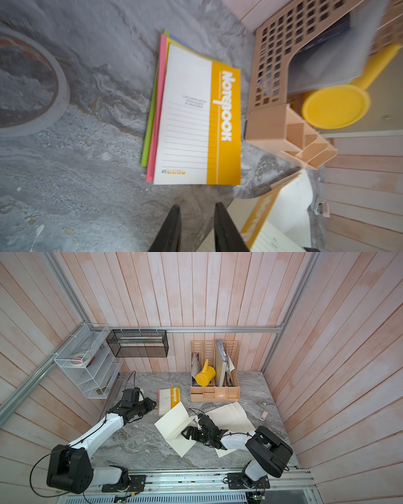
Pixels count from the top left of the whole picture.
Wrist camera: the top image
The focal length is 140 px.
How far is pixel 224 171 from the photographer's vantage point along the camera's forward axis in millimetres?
227

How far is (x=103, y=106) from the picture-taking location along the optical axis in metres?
0.18

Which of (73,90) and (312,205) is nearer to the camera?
(73,90)

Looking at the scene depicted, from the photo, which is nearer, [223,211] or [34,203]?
[223,211]

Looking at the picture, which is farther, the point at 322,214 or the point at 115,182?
the point at 322,214

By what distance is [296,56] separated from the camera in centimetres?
32.7

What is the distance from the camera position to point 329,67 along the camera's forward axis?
25.2cm

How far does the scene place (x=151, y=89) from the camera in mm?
222

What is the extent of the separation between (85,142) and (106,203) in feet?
0.25

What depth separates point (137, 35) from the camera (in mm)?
218

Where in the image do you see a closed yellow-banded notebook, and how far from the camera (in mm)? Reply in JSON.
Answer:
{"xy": [196, 122], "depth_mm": 222}

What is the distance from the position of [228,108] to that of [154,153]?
14.1 cm

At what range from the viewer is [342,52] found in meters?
0.24

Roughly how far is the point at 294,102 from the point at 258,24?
243 mm

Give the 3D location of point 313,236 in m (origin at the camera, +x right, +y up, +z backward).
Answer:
(0.415, -0.362, -0.505)

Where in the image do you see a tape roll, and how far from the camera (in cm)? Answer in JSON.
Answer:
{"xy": [58, 93], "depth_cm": 14.5}

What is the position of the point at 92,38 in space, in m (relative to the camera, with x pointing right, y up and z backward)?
(-0.138, 0.112, -0.186)

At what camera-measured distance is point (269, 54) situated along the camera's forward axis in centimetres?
35.1

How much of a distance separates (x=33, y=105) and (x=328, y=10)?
0.47m
